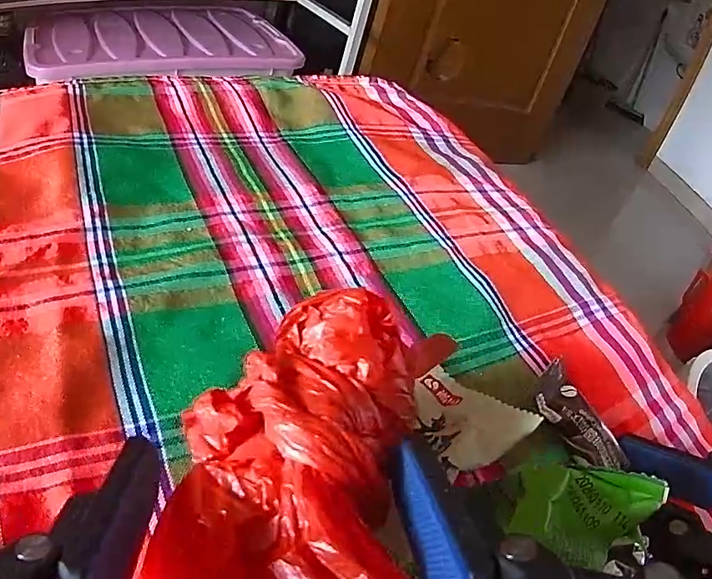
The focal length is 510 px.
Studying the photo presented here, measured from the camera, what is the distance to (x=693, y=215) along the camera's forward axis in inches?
83.55

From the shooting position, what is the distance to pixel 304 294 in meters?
0.201

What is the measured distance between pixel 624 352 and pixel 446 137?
7.52 inches

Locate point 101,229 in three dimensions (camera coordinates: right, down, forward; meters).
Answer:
(-0.102, -0.025, 0.189)

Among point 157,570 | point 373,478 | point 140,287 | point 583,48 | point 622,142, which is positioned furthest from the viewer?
point 622,142

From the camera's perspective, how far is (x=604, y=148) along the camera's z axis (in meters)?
2.224

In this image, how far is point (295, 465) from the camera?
0.100 m

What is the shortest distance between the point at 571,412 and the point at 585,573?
115 mm

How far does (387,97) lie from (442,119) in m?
0.044

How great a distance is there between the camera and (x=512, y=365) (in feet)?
0.675

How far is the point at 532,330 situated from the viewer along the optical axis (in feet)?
0.737

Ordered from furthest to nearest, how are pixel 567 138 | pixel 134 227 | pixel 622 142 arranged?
pixel 622 142
pixel 567 138
pixel 134 227

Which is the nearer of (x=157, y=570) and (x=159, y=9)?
(x=157, y=570)

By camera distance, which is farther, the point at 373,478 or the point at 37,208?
the point at 37,208

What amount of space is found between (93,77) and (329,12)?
0.508 meters

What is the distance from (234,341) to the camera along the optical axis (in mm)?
173

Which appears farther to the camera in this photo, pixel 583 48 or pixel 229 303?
pixel 583 48

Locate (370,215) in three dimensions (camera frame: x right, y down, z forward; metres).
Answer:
(0.007, -0.036, 0.250)

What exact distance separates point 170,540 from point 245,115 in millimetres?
247

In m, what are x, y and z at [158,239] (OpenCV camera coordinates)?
(-0.079, -0.021, 0.197)

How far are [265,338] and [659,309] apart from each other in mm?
1506

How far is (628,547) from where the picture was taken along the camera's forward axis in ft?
0.357

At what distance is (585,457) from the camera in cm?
17.2
